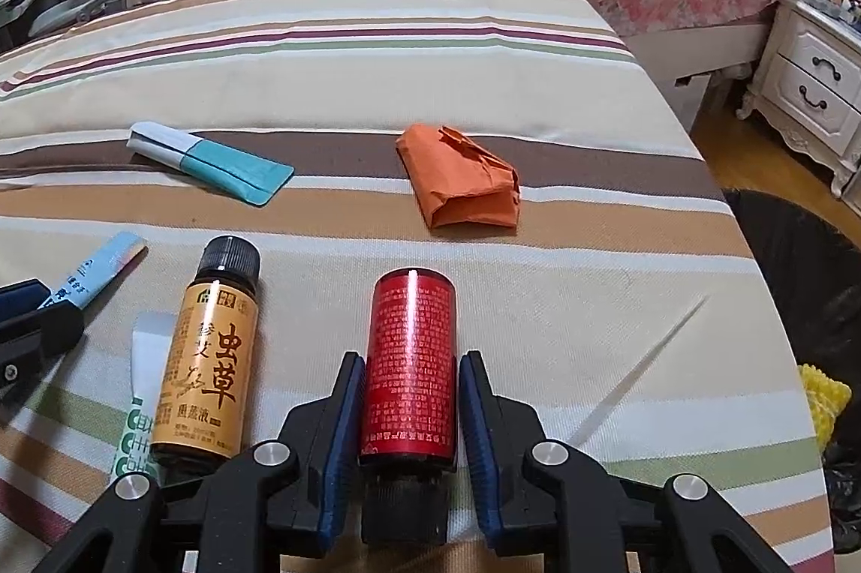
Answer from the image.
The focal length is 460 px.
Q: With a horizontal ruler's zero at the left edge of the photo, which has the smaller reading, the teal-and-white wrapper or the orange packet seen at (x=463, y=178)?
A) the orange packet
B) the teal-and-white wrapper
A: B
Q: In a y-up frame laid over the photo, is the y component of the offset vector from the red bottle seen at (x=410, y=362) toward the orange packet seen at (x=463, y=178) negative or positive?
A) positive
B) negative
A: A
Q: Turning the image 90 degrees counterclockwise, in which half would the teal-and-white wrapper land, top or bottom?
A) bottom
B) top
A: A
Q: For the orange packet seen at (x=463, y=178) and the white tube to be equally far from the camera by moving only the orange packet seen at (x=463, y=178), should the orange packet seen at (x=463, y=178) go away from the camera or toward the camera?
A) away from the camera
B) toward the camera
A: B
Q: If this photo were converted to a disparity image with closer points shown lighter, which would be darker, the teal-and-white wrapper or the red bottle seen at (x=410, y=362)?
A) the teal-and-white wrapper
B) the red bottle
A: A
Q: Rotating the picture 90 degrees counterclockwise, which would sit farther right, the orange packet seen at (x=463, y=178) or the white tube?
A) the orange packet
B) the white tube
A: B
